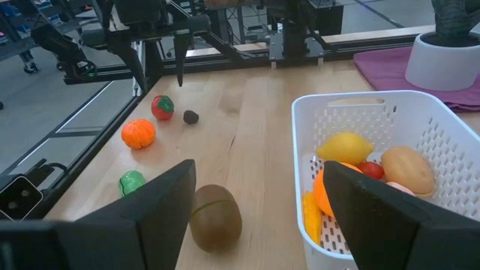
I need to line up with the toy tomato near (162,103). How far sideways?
left: 5.9 inches

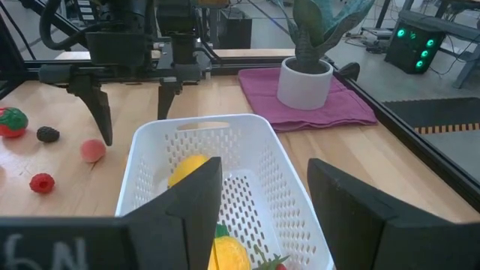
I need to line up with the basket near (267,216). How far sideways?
right: 0.8 inches

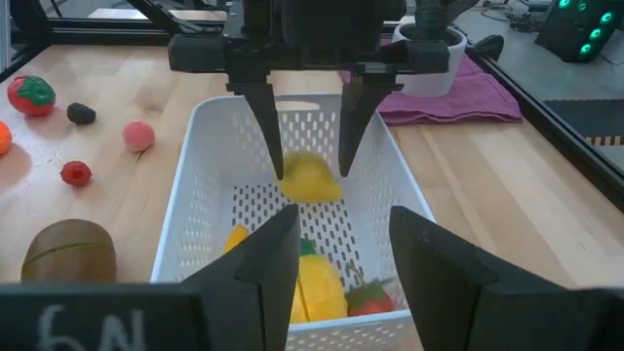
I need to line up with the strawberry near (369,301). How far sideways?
right: 1.1 inches

